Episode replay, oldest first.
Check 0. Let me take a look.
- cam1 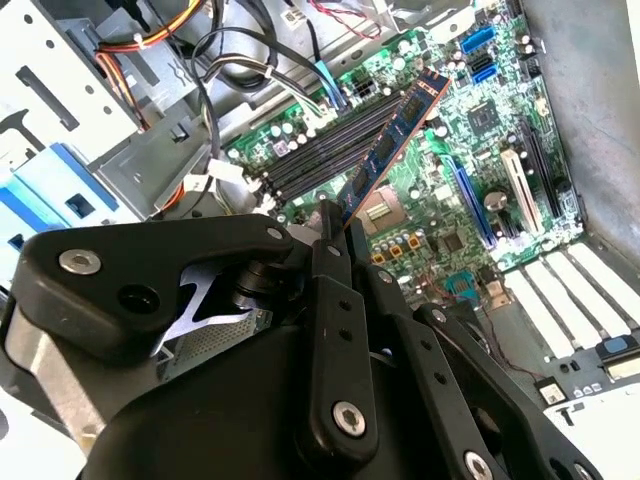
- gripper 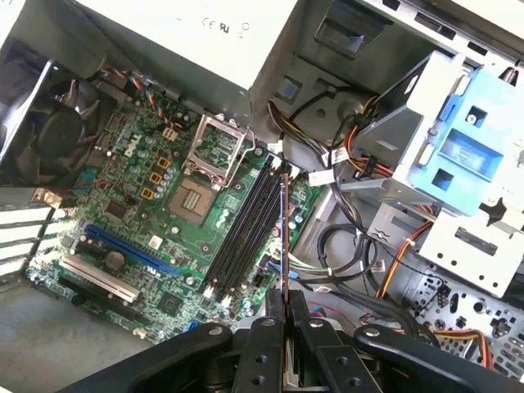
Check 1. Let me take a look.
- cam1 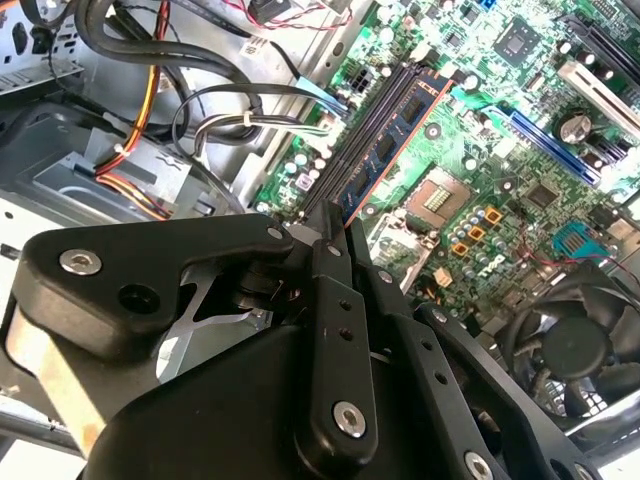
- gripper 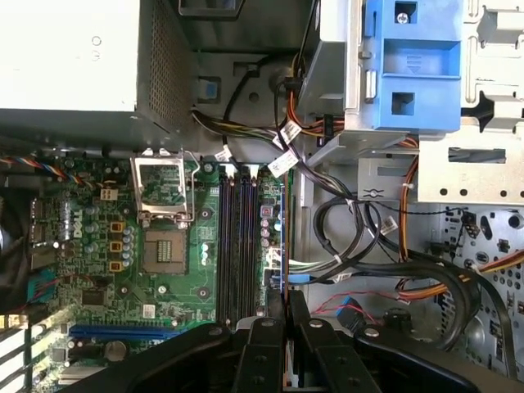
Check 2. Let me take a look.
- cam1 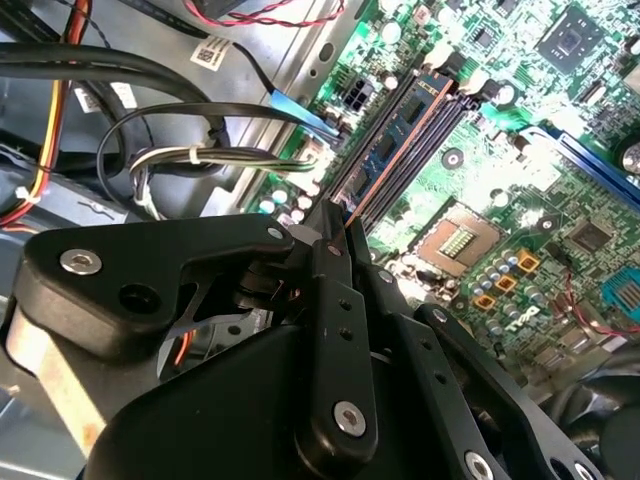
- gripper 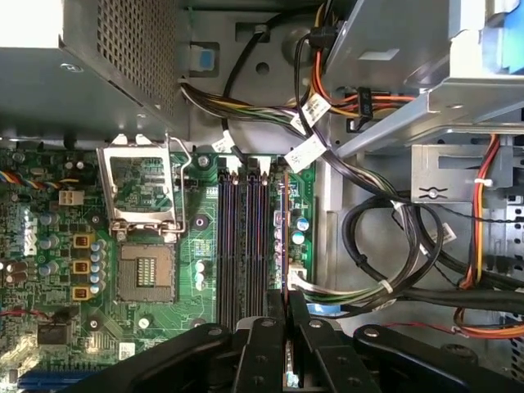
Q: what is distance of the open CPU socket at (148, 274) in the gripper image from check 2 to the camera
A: 0.231 m
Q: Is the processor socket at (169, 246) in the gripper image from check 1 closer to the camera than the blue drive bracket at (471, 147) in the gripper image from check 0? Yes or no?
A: No
